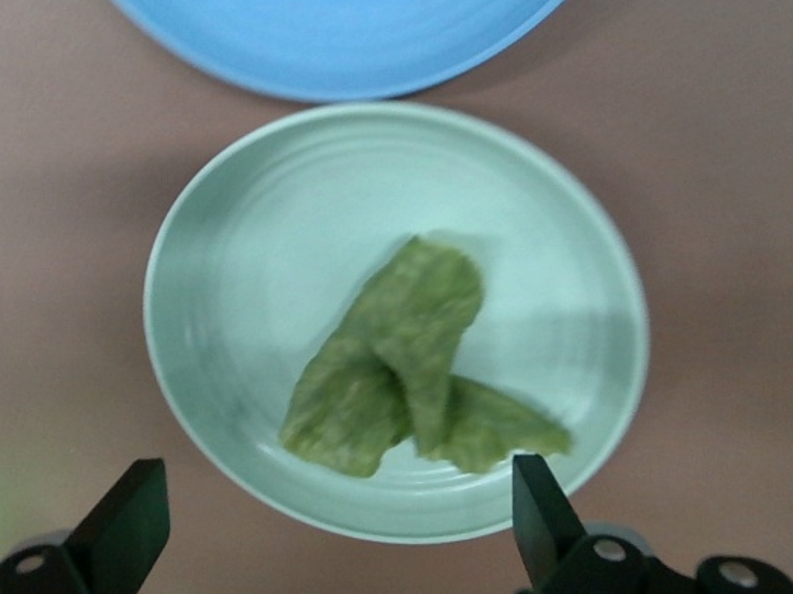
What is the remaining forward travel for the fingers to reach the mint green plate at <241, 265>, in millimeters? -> Close to 92 mm.
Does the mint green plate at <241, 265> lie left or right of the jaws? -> Confirmed: left.
